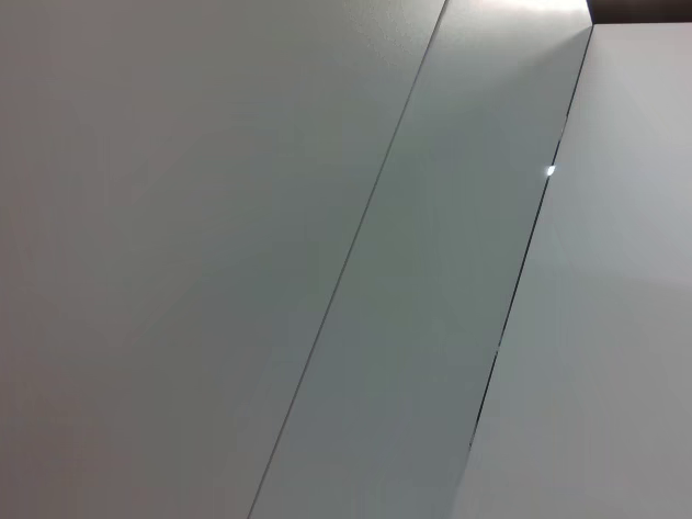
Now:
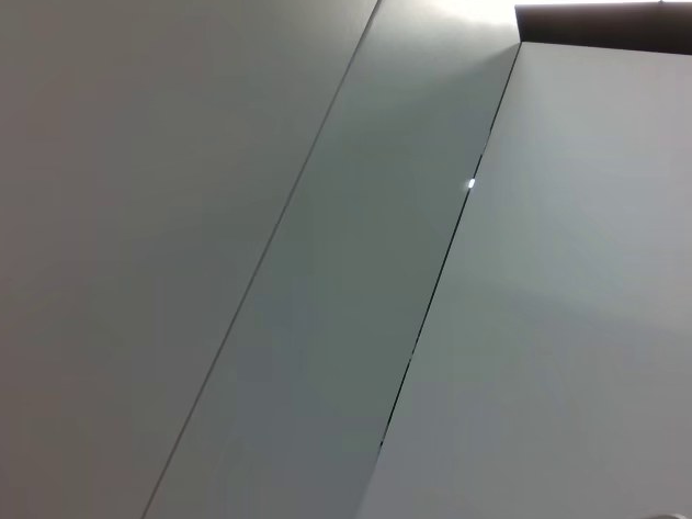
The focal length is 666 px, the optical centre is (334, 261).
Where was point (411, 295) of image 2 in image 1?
[495, 285]
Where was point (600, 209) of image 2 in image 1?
[686, 186]
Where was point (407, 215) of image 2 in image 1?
[486, 206]
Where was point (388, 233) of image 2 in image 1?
[468, 225]
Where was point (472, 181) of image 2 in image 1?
[551, 168]
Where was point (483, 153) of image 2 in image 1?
[560, 139]
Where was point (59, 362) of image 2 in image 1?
[179, 356]
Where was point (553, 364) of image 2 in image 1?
[646, 346]
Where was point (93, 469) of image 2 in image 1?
[212, 451]
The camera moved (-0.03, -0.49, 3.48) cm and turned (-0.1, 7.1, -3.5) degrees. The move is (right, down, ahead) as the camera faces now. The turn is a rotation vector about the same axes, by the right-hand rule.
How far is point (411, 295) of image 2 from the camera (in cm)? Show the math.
Match in image 1: (495, 285)
Lens distortion: small
Corrected for the turn = (495, 285) rotated by (0.1, -7.1, 3.5) degrees = (408, 290)
Disparity in y = 290 - 295 = -5 px, too small to triangulate
Depth ≈ 82.0 cm
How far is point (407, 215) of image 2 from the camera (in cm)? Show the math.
Match in image 1: (486, 206)
Lens distortion: small
Corrected for the turn = (486, 206) rotated by (0.1, -7.1, 3.5) degrees = (404, 213)
Disparity in x = 404 - 407 = -3 px, too small to triangulate
Depth ≈ 77.3 cm
